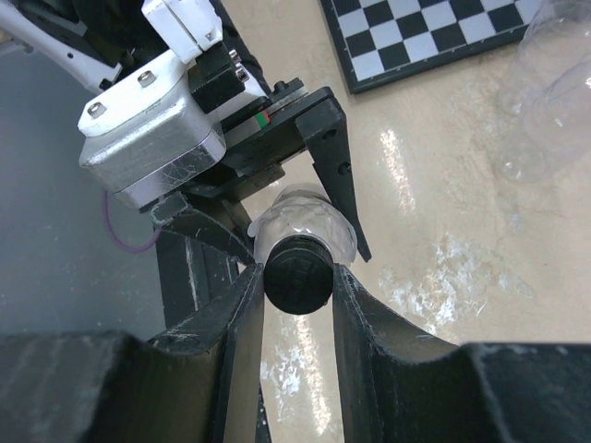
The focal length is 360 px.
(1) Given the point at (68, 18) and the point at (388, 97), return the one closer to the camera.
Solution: The point at (68, 18)
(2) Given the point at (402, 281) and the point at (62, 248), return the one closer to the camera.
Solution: The point at (402, 281)
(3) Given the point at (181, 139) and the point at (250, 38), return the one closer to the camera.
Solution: The point at (181, 139)
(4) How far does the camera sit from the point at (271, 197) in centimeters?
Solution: 49.1 centimeters
